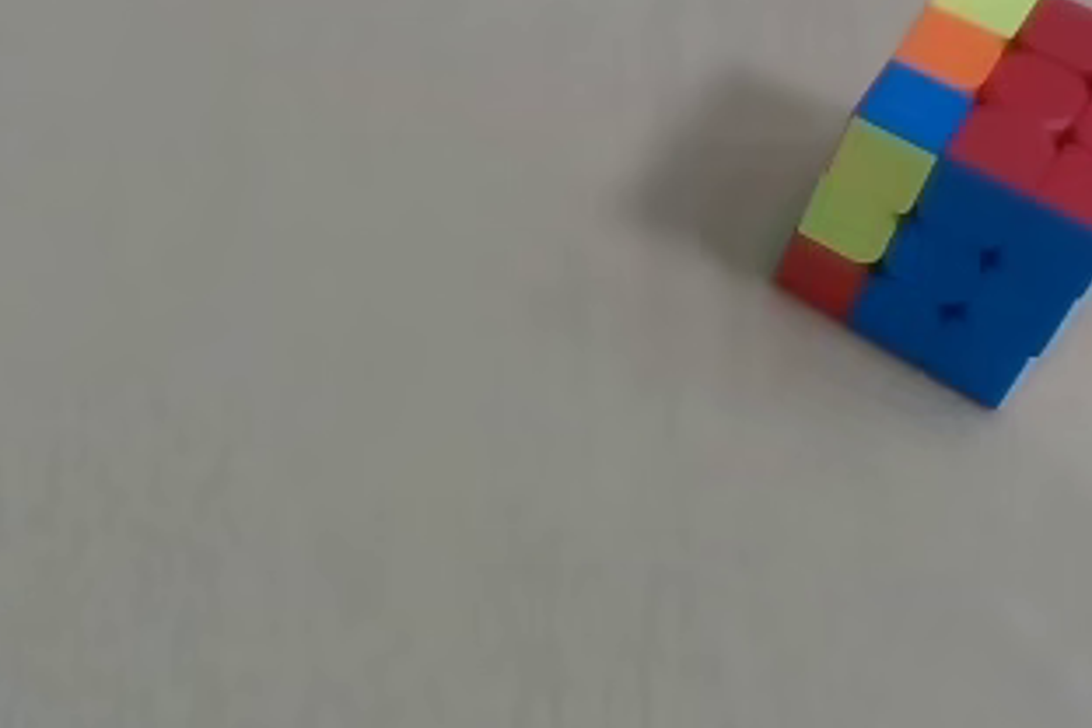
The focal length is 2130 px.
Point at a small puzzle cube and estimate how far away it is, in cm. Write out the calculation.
Position in the image: (988, 183)
Edges: (896, 354), (1081, 4)
Span in pixels = √((1081 - 896)² + (354 - 4)²) = 396 px
Real span ≈ 7.6 cm
Distance from the camera = focal length × real span / span in pixels = 2130 × 7.6 / 396 = 40.9 cm
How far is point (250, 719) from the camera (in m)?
0.404
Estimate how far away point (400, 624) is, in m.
0.416
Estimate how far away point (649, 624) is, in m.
0.419
